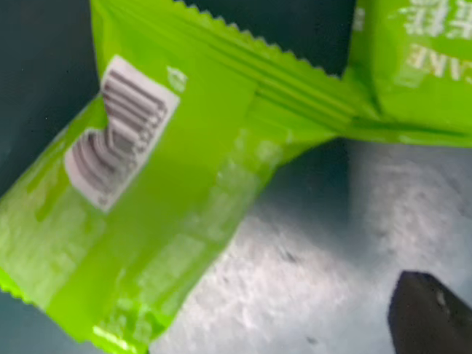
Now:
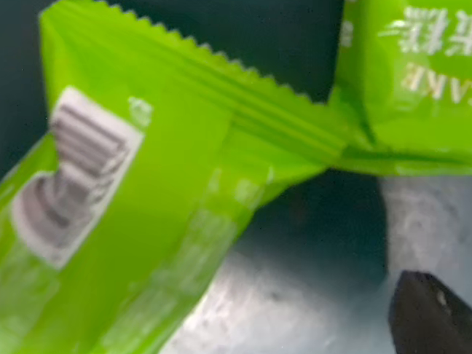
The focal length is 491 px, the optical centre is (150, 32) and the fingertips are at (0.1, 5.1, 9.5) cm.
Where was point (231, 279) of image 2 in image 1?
[250, 241]
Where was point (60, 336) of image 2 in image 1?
[102, 273]
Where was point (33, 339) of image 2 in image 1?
[78, 276]
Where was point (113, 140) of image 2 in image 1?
[155, 101]
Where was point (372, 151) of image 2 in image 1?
[379, 121]
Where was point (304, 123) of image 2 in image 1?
[320, 93]
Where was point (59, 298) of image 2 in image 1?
[104, 238]
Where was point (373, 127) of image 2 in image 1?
[380, 99]
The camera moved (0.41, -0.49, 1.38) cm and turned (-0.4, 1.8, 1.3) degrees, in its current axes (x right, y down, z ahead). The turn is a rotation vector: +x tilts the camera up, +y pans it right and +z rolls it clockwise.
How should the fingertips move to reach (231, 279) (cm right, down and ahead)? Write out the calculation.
In image 1: (250, 241)
Lens distortion: small
Corrected for the turn = (250, 241) rotated by (0.4, -1.8, -1.3) degrees = (238, 234)
Parallax in y = 234 - 279 = -45 px
Pixels from centre = 234 - 32 = 202 px
Depth = (focal length × move down - pixels from centre × move ahead) / parallax = (491 × (-0.49) - 202 × 1.38) / (-45) = (-240.59 - 278.76) / (-45) = -519.35 / (-45) = 11.5 cm
Right of the camera ≈ 1.9 cm
Down from the camera ≈ 5.5 cm
Offset = (right, down, depth) - fingertips = (1.9, 5.5, 11.5) - (0.1, 5.1, 9.5) = (1.8, 0.4, 2.0) cm
Between the fingers? no
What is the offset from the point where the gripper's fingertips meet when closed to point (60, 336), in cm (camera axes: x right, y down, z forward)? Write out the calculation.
In image 1: (102, 273)
Lens distortion: small
Corrected for the turn = (102, 273) rotated by (0.4, -1.8, -1.3) degrees = (92, 271)
Parallax in y = 271 - 336 = -65 px
Pixels from centre = 271 - 32 = 239 px
Depth = (focal length × move down - pixels from centre × move ahead) / parallax = (491 × (-0.49) - 239 × 1.38) / (-65) = (-240.59 - 329.82) / (-65) = -570.41 / (-65) = 8.8 cm
Right of the camera ≈ -1.6 cm
Down from the camera ≈ 5.1 cm
Offset = (right, down, depth) - fingertips = (-1.6, 5.1, 8.8) - (0.1, 5.1, 9.5) = (-1.7, 0.0, -0.7) cm
Between the fingers? yes
